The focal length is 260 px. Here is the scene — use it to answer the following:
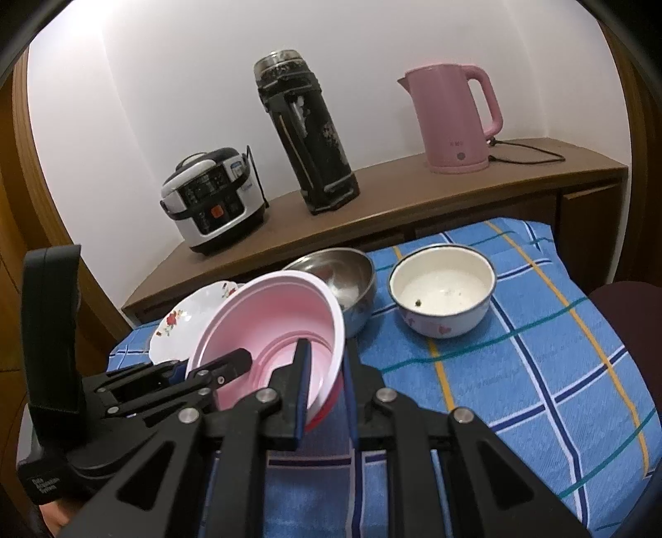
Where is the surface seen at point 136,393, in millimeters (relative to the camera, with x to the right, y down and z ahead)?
(-126, 75, 125)

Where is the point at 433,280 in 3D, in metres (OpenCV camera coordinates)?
(0.126, -0.003, 0.270)

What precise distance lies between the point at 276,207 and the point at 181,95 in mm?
545

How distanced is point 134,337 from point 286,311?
0.49 meters

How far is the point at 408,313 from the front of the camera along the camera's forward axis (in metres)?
0.21

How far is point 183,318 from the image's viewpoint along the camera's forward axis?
0.39 metres

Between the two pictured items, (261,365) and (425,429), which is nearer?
(425,429)

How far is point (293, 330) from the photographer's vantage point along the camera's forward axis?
0.18 meters

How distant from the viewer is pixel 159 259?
2.367ft

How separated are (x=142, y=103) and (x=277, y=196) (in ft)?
2.16

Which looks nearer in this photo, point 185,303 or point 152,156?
point 185,303

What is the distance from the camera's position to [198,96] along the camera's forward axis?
0.57 meters

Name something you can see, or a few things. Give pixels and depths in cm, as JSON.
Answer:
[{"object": "enamel bowl", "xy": [443, 290], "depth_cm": 26.6}]

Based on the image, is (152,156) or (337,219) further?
(152,156)

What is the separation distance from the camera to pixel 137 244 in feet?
2.08

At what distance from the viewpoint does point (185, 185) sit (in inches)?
16.78

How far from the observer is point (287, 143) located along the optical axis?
38.6cm

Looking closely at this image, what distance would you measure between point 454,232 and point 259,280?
12.27 inches
